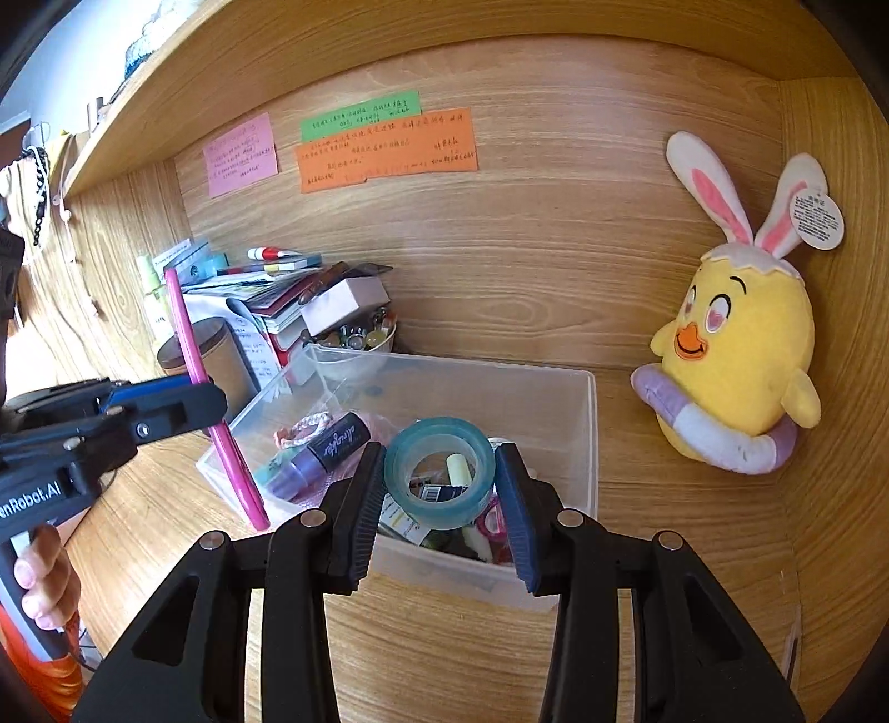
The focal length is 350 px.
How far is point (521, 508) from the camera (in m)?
0.083
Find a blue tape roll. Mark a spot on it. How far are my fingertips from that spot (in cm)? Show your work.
Where the fingertips would meet: pixel (440, 464), depth: about 12.9 cm
Blue tape roll: pixel (433, 435), depth: about 12.4 cm
Forward = object depth - fingertip depth = 12.4 - 12.9 = -0.5 cm
Right of the fingertips: about -0.3 cm
Down from the fingertips: about -1.3 cm
Total distance = sqrt(forward^2 + right^2 + down^2) = sqrt((-0.5)^2 + (-0.3)^2 + (-1.3)^2) = 1.4 cm
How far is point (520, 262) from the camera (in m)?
0.326
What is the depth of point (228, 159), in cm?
33.8
